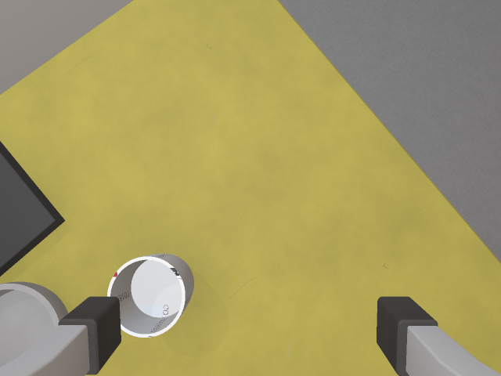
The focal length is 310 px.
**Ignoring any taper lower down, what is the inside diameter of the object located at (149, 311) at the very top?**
about 0.044m

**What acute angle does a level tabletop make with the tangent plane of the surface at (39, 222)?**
about 0 degrees

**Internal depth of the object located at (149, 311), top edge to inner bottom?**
about 0.029m

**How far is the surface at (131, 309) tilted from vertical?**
about 3 degrees

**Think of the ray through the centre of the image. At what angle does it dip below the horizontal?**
about 84 degrees

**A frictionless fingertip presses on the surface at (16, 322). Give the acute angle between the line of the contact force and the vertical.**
about 0 degrees

